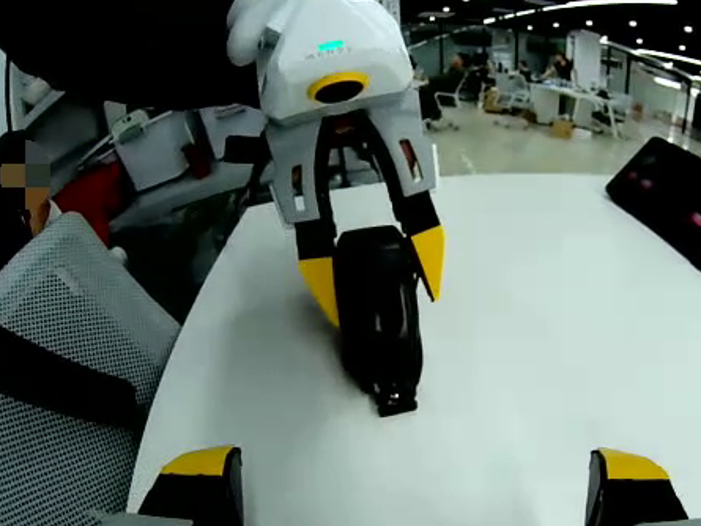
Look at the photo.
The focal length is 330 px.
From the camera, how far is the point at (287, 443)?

approx. 18.2 centimeters

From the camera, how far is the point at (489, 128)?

approx. 348.4 centimeters

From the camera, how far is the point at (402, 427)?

approx. 17.8 centimeters

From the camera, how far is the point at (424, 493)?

approx. 14.0 centimeters

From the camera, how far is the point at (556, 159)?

approx. 251.8 centimeters

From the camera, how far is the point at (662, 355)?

approx. 16.5 centimeters

